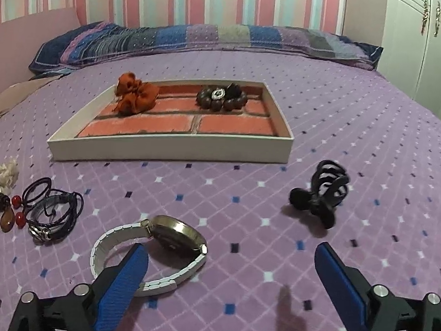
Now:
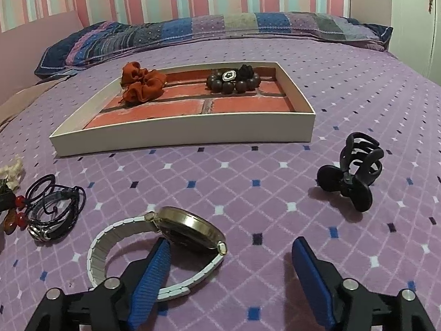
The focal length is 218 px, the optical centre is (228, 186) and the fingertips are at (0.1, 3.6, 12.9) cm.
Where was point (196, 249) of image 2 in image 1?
[183, 253]
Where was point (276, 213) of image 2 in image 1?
[252, 226]
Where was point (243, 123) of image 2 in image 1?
[228, 145]
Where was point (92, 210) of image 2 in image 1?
[89, 215]
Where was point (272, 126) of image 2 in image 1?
[253, 148]
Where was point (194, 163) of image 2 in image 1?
[182, 178]
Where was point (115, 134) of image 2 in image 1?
[110, 145]
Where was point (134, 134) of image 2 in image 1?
[128, 147]
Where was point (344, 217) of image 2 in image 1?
[310, 233]
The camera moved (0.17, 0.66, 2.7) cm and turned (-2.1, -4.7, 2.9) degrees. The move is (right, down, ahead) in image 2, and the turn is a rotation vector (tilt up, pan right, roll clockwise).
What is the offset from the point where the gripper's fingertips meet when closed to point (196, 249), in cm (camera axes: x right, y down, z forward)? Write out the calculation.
In image 1: (183, 253)
Lens distortion: small
Without the rotation = (183, 253) rotated by (2.1, 4.7, -2.9) degrees = (205, 245)
Shift in x = 205 − 196 = 9 px, too small to triangulate
Depth ≈ 12.8 cm
Right of the camera ≈ -2.0 cm
Down from the camera ≈ 3.8 cm
Offset = (right, down, depth) − fingertips = (-2.0, 3.8, 12.8) − (0.1, 3.6, 12.9) = (-2.1, 0.2, -0.1) cm
Would the fingertips close on that exact spot? maybe
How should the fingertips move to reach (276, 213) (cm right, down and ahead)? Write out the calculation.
In image 1: (252, 226)
Lens distortion: small
Without the rotation = (252, 226) rotated by (2.1, 4.7, -2.9) degrees = (272, 217)
Shift in x = 272 − 276 = -4 px, too small to triangulate
Depth ≈ 15.3 cm
Right of the camera = (x − centre x) × depth ÷ focal length = (276 − 228) × 15.3 ÷ 218 = 3.4 cm
Down from the camera = (y − centre y) × depth ÷ focal length = (213 − 186) × 15.3 ÷ 218 = 1.9 cm
Offset = (right, down, depth) − fingertips = (3.4, 1.9, 15.3) − (0.1, 3.6, 12.9) = (3.3, -1.7, 2.4) cm
Would the fingertips close on that exact spot? no
